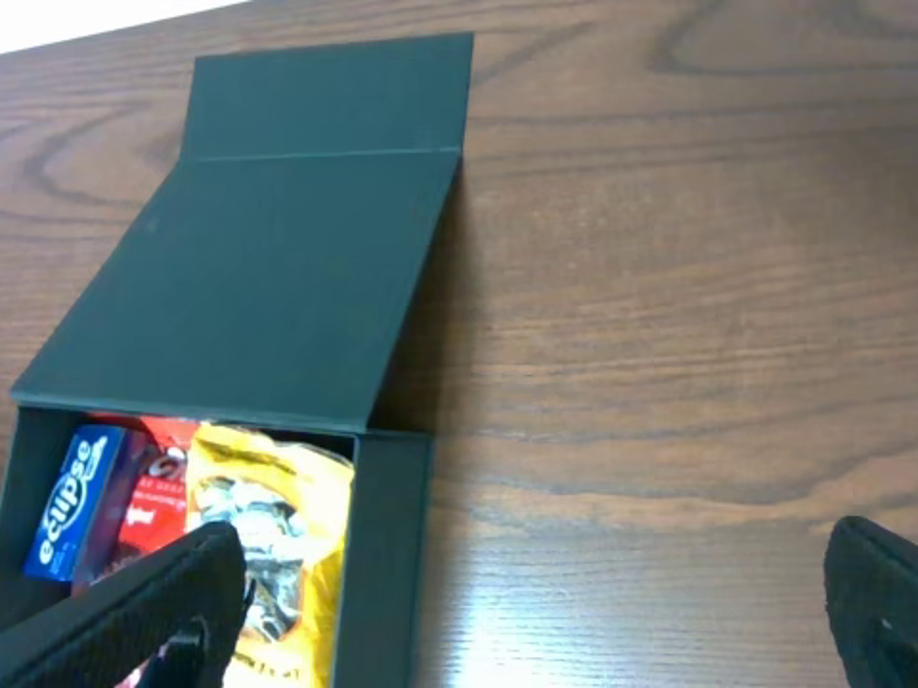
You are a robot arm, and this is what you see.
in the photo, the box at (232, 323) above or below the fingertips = above
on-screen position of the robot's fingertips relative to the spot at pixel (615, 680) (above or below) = above
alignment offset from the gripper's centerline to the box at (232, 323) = left by 5.9 in, down by 2.0 in
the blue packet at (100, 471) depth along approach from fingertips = 7.4 in
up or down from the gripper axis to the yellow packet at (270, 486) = down
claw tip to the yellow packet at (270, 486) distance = 9.0 in
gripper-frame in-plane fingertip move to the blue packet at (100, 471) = left by 8.7 in, down by 4.8 in
